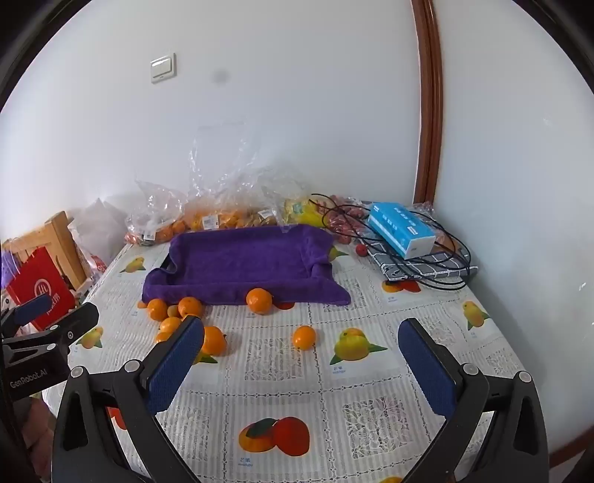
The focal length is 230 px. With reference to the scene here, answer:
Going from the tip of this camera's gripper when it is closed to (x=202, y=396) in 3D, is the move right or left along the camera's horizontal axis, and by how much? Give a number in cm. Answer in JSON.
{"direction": "left", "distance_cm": 13.1}

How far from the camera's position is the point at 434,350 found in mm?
75

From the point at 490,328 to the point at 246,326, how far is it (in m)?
0.43

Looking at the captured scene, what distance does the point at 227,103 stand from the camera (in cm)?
51.7

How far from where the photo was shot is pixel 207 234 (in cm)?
52.6

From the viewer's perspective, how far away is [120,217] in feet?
2.13

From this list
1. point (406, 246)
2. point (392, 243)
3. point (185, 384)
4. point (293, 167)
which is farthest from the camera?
point (293, 167)

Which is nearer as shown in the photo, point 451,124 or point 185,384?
point 185,384

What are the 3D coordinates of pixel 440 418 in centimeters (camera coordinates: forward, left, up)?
(19.1, -17.5, -20.8)

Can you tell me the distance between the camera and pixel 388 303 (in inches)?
14.46

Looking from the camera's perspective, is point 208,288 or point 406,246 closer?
point 208,288

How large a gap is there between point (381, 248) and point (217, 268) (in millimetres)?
358

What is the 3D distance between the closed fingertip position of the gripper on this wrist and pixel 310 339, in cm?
18.9

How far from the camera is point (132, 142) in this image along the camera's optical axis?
1.725 feet

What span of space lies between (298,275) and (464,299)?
335mm

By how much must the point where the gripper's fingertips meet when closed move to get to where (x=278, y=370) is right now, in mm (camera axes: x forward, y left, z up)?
(145, 32, -119)

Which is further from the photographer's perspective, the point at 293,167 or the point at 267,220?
the point at 293,167

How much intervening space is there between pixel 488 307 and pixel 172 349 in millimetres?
609

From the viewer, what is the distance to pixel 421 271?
409 millimetres

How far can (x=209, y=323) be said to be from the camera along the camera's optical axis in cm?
34.7

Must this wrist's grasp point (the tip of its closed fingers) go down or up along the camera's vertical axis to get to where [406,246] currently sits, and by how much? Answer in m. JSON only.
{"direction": "up", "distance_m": 0.051}

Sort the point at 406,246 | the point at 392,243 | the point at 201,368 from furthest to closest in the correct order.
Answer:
the point at 392,243 → the point at 406,246 → the point at 201,368

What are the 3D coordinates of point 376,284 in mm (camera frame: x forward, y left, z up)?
(407, -139, -59)

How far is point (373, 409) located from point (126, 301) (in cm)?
49.2

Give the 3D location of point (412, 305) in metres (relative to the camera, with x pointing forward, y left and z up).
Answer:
(0.360, -0.193, -0.092)

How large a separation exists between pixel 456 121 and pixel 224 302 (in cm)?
72.0

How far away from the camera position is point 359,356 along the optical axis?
0.29 m
